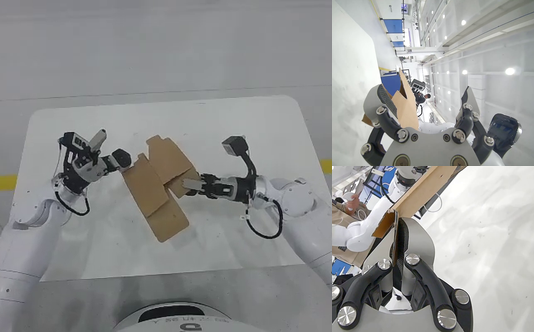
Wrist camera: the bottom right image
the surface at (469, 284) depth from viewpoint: 12.8in.
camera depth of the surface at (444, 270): 15.9in.
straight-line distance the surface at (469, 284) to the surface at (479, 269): 1.6in.
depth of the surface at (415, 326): 2.5in.
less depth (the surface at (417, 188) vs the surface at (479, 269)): The surface at (417, 188).
